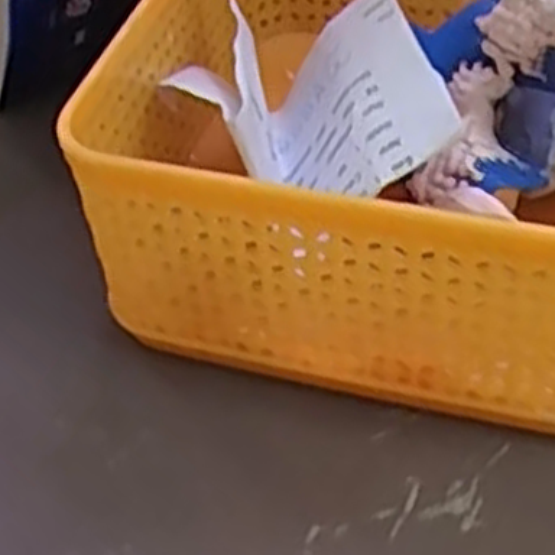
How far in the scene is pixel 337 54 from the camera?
0.918 feet

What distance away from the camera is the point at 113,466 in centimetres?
24.6

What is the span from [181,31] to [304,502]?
125 mm

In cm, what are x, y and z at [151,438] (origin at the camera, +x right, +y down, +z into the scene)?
(-2.9, 3.7, 25.1)

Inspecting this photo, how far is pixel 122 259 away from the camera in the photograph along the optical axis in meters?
0.24

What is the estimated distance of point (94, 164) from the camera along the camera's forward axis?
222 millimetres

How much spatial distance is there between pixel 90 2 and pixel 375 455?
150 mm

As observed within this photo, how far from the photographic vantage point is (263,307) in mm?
238

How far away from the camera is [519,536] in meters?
0.23

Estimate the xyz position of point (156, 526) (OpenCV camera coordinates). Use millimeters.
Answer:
(-26, 53, 235)

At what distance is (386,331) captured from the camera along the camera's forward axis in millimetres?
231

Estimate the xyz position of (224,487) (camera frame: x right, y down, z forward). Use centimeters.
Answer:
(-1.2, 4.6, 24.0)

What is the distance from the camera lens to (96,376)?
0.27 meters

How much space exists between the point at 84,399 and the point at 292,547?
0.07 metres

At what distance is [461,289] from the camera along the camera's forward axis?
215mm
